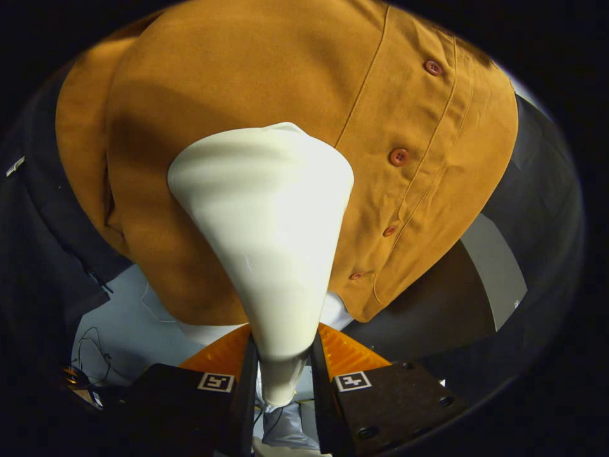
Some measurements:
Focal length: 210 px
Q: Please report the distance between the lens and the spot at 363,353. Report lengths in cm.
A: 8.8 cm
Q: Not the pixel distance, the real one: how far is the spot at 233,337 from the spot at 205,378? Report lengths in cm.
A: 5.0 cm
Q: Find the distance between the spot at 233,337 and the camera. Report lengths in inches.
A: 4.1 in
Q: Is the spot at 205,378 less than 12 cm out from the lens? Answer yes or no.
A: yes
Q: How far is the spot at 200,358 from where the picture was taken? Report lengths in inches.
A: 3.0 in
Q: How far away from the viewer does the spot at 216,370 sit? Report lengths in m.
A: 0.068 m
